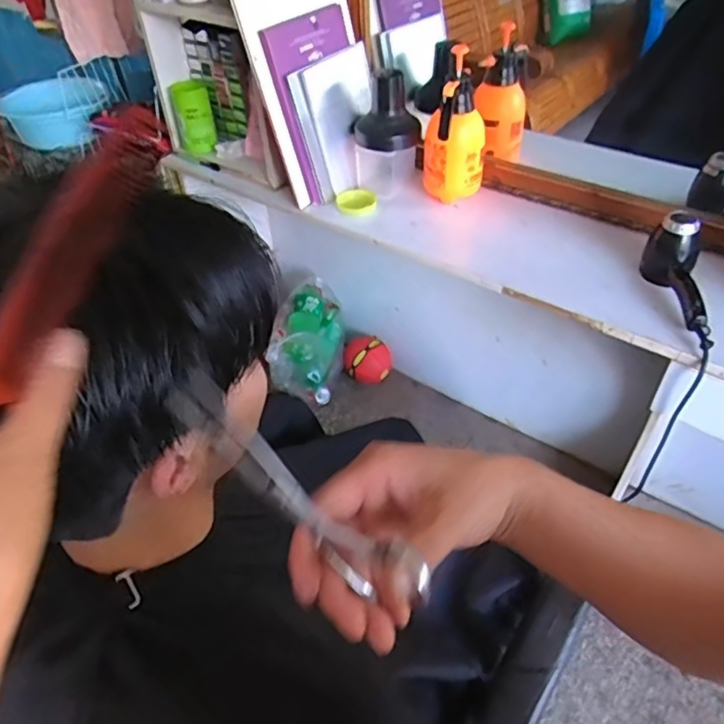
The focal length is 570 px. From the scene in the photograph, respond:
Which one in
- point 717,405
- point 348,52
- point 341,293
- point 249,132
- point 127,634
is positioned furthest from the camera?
point 341,293

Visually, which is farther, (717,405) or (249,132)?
(249,132)

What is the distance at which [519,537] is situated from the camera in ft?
1.057

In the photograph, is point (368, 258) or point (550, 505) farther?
point (368, 258)

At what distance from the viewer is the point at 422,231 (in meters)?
1.281

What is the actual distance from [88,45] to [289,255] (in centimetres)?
82.6

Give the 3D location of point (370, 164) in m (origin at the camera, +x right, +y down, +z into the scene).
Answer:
(0.019, -0.452, 1.310)

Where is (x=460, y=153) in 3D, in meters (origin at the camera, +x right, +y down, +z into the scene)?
(0.208, -0.441, 1.213)

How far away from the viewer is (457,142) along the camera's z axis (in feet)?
3.933

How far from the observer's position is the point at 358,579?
0.278 m

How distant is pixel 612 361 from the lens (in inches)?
55.68

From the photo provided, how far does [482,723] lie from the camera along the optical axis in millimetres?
644

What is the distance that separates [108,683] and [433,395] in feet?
5.088

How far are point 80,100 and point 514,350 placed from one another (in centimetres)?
143.7

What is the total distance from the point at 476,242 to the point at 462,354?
1.700ft

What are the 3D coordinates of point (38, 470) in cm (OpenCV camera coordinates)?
(-11.6, 3.9, 20.5)

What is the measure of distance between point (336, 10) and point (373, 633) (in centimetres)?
134.5

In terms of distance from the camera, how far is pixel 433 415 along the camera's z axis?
1859 mm

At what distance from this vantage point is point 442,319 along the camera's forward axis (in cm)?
167.1

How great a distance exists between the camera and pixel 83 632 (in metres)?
0.393

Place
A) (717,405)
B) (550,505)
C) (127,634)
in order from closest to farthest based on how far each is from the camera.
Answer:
(550,505)
(127,634)
(717,405)

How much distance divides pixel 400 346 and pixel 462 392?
24.6 centimetres

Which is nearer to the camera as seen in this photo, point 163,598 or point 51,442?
point 51,442
